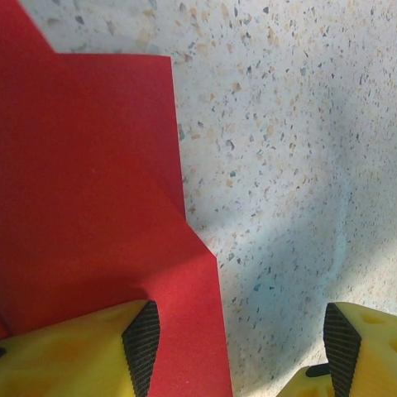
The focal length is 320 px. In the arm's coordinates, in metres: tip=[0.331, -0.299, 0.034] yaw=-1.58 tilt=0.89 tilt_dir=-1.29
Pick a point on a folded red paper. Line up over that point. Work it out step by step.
Folded red paper: at (80, 183)
Going straight down, the gripper lands at: (192, 291)
Offset right in the image ≈ -0.031 m
Offset up in the image ≈ 0.042 m
Image right, in the arm's axes = (cos(yaw), sin(yaw)) = (cos(-1.58), sin(-1.58)) = (-0.009, -1.000)
Image up, in the arm's axes = (-sin(yaw), cos(yaw)) = (1.000, -0.009)
Move = offset right * image right + offset up * image up = -0.031 * (-0.009, -1.000) + 0.042 * (1.000, -0.009) = (0.042, 0.031) m
New position = tip + move = (0.331, -0.299) + (0.042, 0.031) = (0.373, -0.268) m
Distance to move = sqrt(0.042^2 + 0.031^2) = 0.052 m
Lined up before the move (within 0.02 m)? 0.052 >= 0.02, so no
